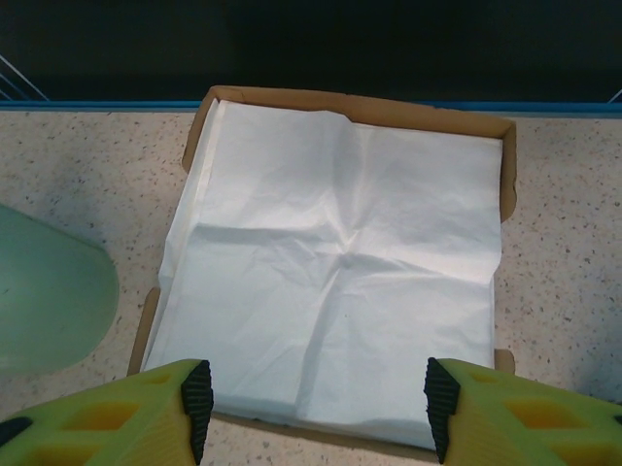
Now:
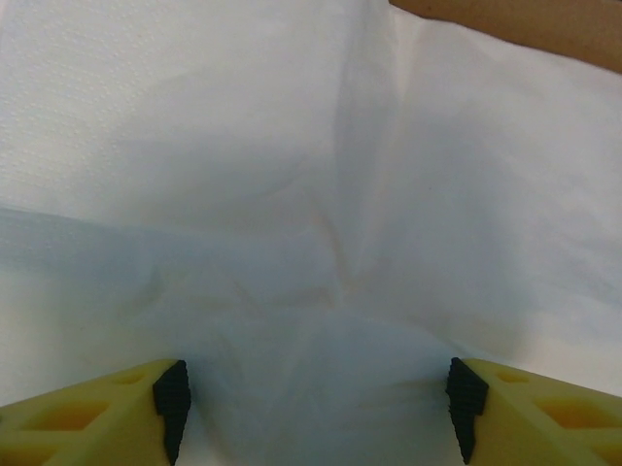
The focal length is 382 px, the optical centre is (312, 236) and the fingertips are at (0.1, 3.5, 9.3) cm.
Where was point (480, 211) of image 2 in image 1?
[401, 206]
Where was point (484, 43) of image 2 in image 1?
[401, 133]
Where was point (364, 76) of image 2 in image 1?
[346, 158]
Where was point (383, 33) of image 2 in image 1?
[353, 139]
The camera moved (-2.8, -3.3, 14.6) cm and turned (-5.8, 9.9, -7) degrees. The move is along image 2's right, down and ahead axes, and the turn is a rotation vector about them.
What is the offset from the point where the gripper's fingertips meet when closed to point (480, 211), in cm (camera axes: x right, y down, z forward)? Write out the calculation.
In image 1: (401, 206)
Lens distortion: small
With the camera's turn undone = (401, 206) rotated by (5.8, -9.9, 7) degrees = (339, 175)
Disparity in x = 339 - 480 = -141 px
Pixels from centre = 339 - 312 = 27 px
Depth = (focal length × move right - pixels from centre × move ahead) / disparity = (382 × (-2.8) - 27 × 14.6) / (-141) = (-1069.6 - 394.2) / (-141) = -1463.8 / (-141) = 10.4 cm
Right of the camera = (x - centre x) × depth / focal length = (480 - 312) × 10.4 / 382 = 4.6 cm
Down from the camera = (y - centre y) × depth / focal length = (211 - 236) × 10.4 / 382 = -0.7 cm
Offset = (right, down, depth) - fingertips = (4.6, -0.7, 10.4) - (0.1, 3.5, 9.3) = (4.5, -4.2, 1.1) cm
Between the fingers? no
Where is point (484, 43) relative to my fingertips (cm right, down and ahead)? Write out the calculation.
In image 1: (401, 133)
Lens distortion: small
With the camera's turn undone = (401, 133) rotated by (5.8, -9.9, 7) degrees = (349, 102)
Disparity in x = 349 - 484 = -135 px
Pixels from centre = 349 - 312 = 37 px
Depth = (focal length × move right - pixels from centre × move ahead) / disparity = (382 × (-2.8) - 37 × 14.6) / (-135) = (-1069.6 - 540.2) / (-135) = -1609.8 / (-135) = 11.9 cm
Right of the camera = (x - centre x) × depth / focal length = (484 - 312) × 11.9 / 382 = 5.4 cm
Down from the camera = (y - centre y) × depth / focal length = (43 - 236) × 11.9 / 382 = -6.0 cm
Offset = (right, down, depth) - fingertips = (5.4, -6.0, 11.9) - (0.1, 3.5, 9.3) = (5.3, -9.5, 2.6) cm
Between the fingers? no
